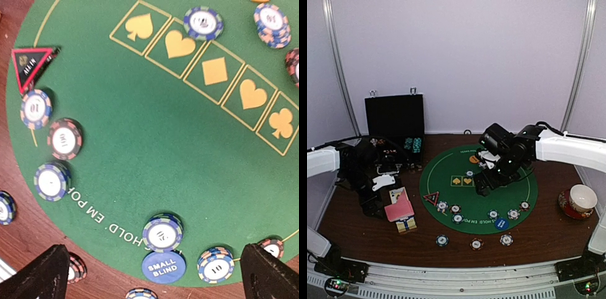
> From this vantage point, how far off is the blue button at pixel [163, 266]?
Seen from the camera, the blue button at pixel [163, 266] lies at a depth of 209 mm.
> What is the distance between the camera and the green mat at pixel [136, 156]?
Relative to the camera, the green mat at pixel [136, 156] sits at a depth of 206 mm.
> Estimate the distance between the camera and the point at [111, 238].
Seen from the camera, the point at [111, 238] lies at a depth of 214 mm.
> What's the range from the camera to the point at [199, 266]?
In this image, the depth of the point at [199, 266] is roughly 197 mm.
